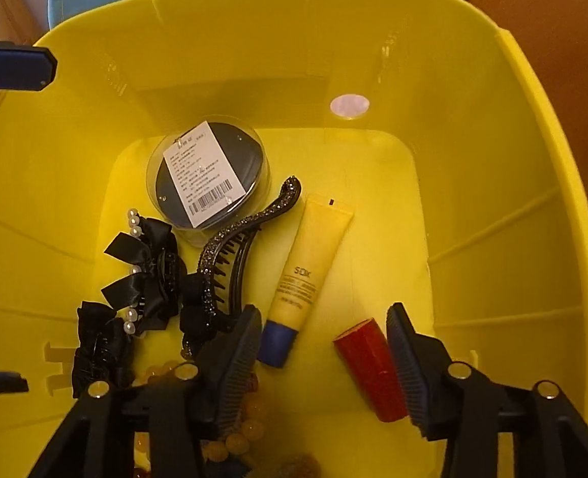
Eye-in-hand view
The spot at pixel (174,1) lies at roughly 10.0 cm from the camera.
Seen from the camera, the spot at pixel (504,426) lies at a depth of 5.7 cm.
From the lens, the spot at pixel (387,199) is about 18.9 cm away.
